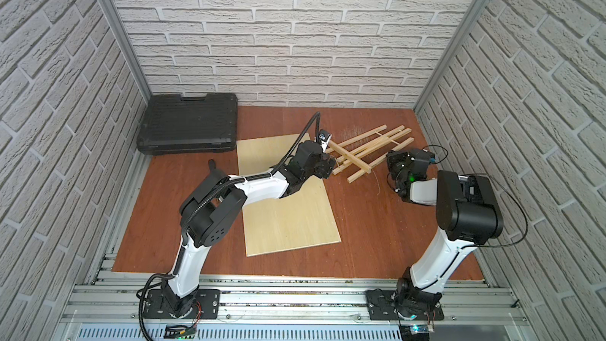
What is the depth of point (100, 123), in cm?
88.0
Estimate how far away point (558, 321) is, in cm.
65.7
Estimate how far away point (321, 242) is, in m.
0.865
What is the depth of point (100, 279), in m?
0.823
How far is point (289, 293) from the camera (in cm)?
78.8
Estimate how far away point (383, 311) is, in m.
0.741
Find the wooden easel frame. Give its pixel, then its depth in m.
(366, 150), 1.048 m
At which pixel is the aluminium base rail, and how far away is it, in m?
(254, 297), 0.776 m
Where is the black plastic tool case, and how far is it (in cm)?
(173, 125), 107.3 cm
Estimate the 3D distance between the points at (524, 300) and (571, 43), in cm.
66.5
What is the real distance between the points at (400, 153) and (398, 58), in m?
0.400
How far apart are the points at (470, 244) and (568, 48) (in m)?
0.505
